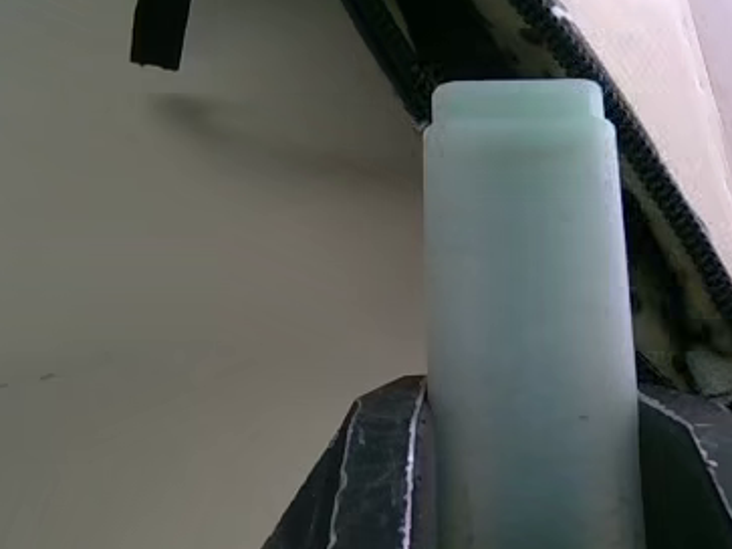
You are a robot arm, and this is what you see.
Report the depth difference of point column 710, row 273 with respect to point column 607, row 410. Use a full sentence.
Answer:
The additional distance from the camera to point column 710, row 273, beyond point column 607, row 410, is 43 mm.
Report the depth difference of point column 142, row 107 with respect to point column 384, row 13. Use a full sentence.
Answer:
The additional distance from the camera to point column 142, row 107, beyond point column 384, row 13, is 30 mm.
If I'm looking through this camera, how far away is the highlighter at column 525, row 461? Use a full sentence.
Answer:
The highlighter at column 525, row 461 lies at roughly 79 mm from the camera.
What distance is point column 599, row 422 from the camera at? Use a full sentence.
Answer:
Point column 599, row 422 has a depth from the camera of 79 mm.
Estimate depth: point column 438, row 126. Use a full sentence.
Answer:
Along the camera's viewing axis, point column 438, row 126 is 93 mm out.
